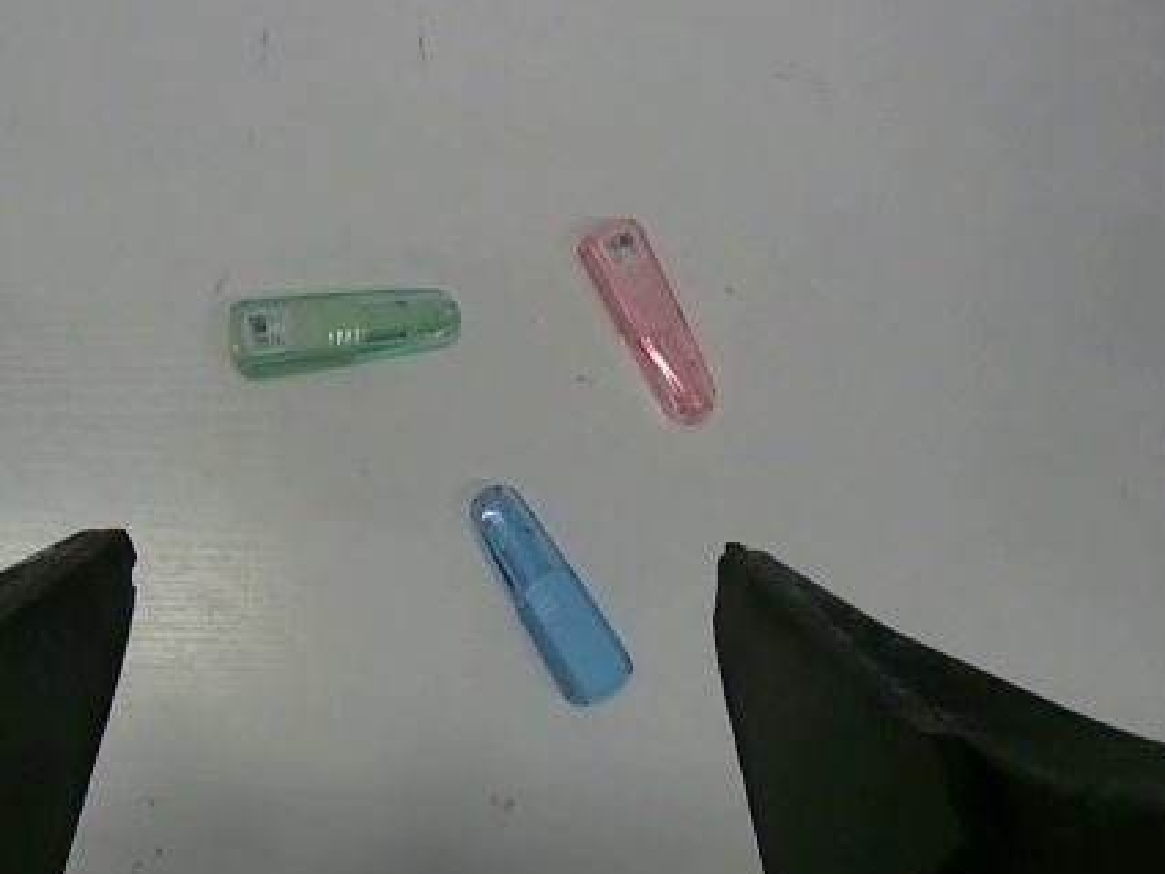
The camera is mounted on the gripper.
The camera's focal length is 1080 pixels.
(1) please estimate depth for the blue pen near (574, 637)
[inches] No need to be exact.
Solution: Approximately 15in.
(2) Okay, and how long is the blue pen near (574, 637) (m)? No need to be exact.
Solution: Approximately 0.08m.
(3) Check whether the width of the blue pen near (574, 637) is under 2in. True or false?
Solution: True.
